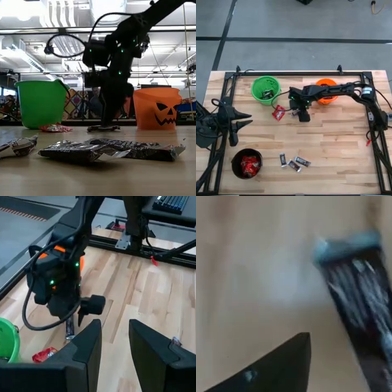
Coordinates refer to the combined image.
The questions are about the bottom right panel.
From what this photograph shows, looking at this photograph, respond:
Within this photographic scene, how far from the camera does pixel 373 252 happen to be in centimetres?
11.6

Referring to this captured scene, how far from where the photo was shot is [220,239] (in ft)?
0.445

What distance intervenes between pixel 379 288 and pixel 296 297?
0.127ft

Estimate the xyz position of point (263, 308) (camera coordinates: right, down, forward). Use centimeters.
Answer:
(-1.3, 0.7, 13.2)

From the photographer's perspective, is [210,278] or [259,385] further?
[210,278]

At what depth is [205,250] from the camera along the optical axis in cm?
13.7

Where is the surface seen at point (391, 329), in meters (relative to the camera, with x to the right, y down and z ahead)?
(0.041, 0.015, 0.108)

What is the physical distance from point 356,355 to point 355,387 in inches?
0.75

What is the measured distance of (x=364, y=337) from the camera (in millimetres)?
111

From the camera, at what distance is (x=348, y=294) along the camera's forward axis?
11.3 cm

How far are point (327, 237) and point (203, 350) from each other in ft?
0.260

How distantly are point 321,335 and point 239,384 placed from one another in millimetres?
64

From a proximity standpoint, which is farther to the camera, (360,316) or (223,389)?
(360,316)

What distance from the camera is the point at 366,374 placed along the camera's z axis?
0.112 meters

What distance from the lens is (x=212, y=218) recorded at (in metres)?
0.136

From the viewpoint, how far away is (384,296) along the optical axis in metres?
0.111

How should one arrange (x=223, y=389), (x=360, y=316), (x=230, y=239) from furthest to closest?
(x=230, y=239), (x=360, y=316), (x=223, y=389)

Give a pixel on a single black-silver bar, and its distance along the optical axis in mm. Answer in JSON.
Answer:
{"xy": [375, 345], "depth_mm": 109}
